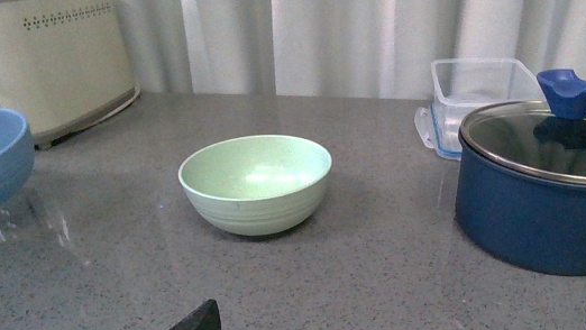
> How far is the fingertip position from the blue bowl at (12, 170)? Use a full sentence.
From the fingertips, the distance to the blue bowl at (12, 170) comes to 39.1 cm.
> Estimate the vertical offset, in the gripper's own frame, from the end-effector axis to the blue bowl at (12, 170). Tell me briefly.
Shift 8.0 cm down.
